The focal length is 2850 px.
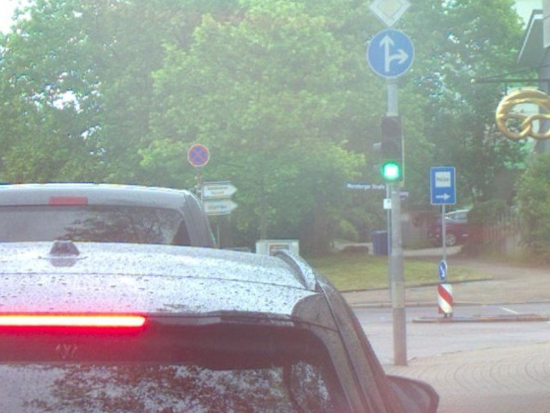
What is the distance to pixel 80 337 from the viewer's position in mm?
5340

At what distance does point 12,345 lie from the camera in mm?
5632

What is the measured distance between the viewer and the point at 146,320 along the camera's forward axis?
528 centimetres

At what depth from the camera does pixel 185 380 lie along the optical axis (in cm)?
536

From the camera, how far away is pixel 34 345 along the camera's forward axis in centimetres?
561
